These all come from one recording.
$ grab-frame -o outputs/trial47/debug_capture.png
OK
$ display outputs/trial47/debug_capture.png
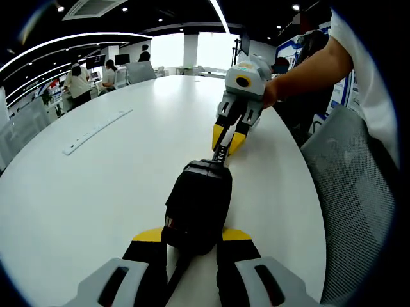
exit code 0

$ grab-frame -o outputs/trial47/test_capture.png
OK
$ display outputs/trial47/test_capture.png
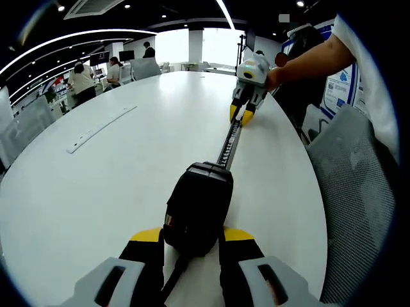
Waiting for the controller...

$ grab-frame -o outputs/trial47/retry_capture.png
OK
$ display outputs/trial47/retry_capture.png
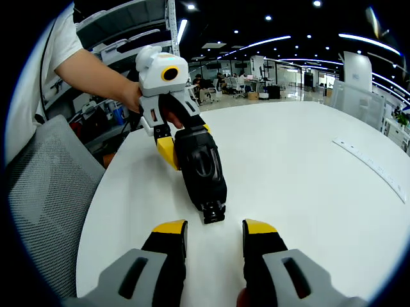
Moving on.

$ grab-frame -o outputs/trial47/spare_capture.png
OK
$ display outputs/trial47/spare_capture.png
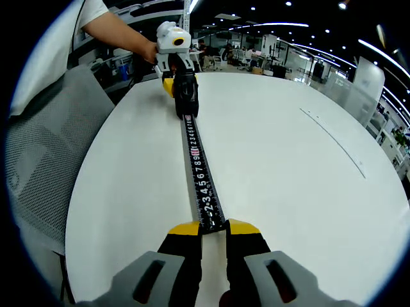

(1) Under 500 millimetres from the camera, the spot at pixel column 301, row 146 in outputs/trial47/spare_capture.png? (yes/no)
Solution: yes
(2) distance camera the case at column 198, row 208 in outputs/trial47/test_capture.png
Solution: approx. 90 millimetres
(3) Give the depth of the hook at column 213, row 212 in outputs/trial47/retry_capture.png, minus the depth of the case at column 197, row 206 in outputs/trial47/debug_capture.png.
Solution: 51 millimetres
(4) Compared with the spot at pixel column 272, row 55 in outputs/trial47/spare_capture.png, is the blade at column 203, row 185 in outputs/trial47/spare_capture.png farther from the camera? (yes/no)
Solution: no
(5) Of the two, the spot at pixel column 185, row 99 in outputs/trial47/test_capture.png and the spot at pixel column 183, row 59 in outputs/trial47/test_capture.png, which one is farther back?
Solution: the spot at pixel column 183, row 59 in outputs/trial47/test_capture.png
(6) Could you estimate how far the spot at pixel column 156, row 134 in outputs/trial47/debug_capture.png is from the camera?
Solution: approx. 312 millimetres
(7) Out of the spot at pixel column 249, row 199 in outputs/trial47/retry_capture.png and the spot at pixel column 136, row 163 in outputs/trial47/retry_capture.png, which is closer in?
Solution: the spot at pixel column 249, row 199 in outputs/trial47/retry_capture.png
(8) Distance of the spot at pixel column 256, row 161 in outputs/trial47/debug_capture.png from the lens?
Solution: approx. 255 millimetres
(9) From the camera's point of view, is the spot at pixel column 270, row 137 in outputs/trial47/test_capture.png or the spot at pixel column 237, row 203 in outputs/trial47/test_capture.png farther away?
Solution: the spot at pixel column 270, row 137 in outputs/trial47/test_capture.png
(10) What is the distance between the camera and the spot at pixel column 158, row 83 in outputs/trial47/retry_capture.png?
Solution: approx. 169 millimetres
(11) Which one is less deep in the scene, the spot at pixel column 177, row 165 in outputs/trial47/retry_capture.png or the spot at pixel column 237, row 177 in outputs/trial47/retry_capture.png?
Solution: the spot at pixel column 177, row 165 in outputs/trial47/retry_capture.png
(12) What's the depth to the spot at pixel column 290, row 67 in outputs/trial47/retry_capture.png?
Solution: approx. 4310 millimetres
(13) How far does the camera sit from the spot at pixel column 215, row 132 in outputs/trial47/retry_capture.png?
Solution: approx. 363 millimetres
